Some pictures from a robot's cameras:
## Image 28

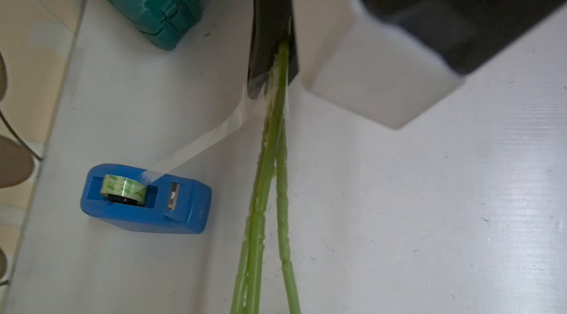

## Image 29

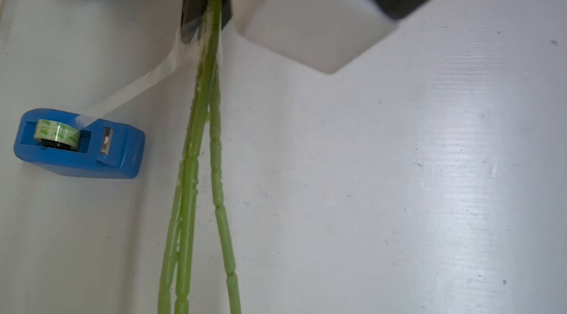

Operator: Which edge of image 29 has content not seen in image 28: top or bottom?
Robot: Bottom.
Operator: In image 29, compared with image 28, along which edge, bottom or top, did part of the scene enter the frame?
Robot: Bottom.
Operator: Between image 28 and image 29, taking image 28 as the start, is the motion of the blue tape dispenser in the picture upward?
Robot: Yes.
